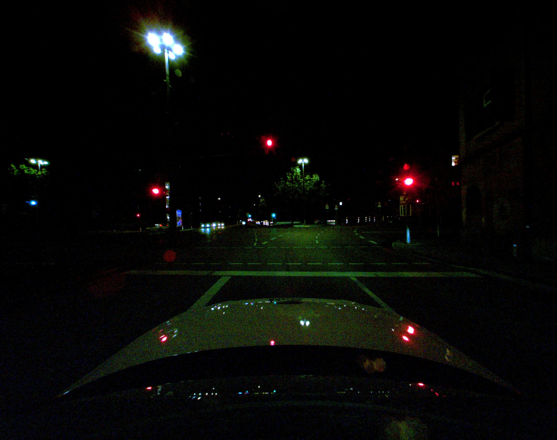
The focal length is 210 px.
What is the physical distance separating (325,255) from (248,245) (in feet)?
18.9

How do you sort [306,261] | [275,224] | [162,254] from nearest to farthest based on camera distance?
[306,261], [162,254], [275,224]

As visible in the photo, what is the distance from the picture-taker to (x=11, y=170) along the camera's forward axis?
17386 millimetres

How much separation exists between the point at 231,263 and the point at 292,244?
5668 mm

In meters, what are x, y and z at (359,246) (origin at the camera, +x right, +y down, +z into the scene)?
(4.04, 1.44, 10.90)

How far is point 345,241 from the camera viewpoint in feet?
44.0

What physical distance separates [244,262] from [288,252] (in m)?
2.63

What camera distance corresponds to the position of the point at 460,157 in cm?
1014

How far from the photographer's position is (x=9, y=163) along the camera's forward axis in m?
17.4

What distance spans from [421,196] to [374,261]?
27.1 m

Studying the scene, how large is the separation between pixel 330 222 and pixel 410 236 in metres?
31.4

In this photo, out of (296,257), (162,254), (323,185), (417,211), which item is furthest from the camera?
(323,185)

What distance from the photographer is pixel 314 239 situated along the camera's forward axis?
50.1 ft

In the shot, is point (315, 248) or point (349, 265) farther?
point (315, 248)

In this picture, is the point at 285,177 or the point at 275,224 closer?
the point at 285,177

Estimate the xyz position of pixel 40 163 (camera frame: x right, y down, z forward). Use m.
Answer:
(-39.80, -9.01, 34.23)

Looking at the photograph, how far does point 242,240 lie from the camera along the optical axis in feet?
51.5

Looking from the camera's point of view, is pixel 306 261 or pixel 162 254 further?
pixel 162 254

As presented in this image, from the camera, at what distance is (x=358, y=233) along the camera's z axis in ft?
60.3

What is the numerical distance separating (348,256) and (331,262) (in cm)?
130

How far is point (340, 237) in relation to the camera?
15.9 m

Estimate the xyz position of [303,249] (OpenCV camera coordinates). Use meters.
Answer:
(1.05, 1.51, 10.46)

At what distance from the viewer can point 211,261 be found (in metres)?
7.92
